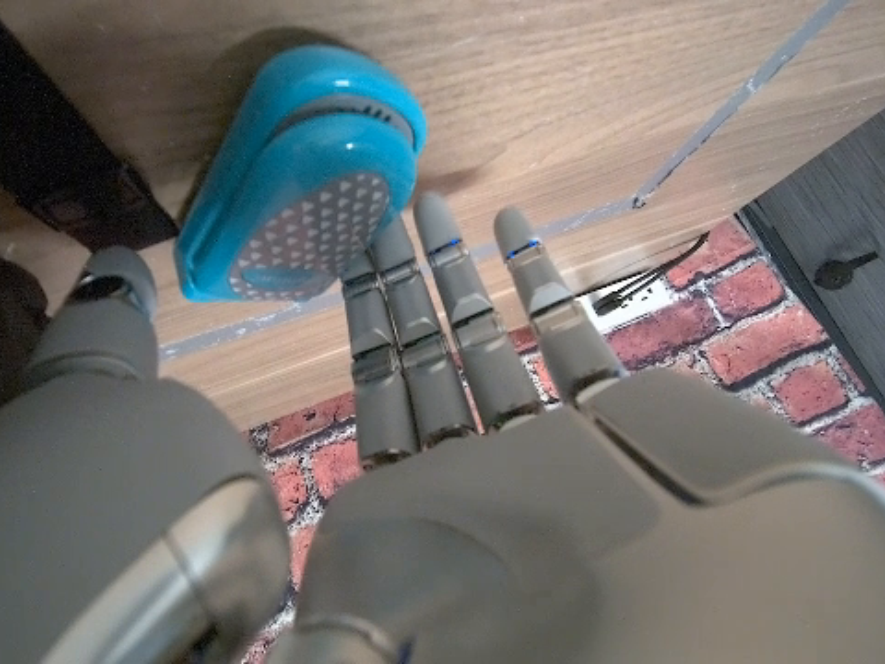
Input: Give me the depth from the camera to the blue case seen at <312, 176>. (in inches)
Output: 4.0 in
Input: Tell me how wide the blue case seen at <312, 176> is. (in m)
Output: 0.047 m
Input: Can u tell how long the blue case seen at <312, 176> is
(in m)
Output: 0.075 m
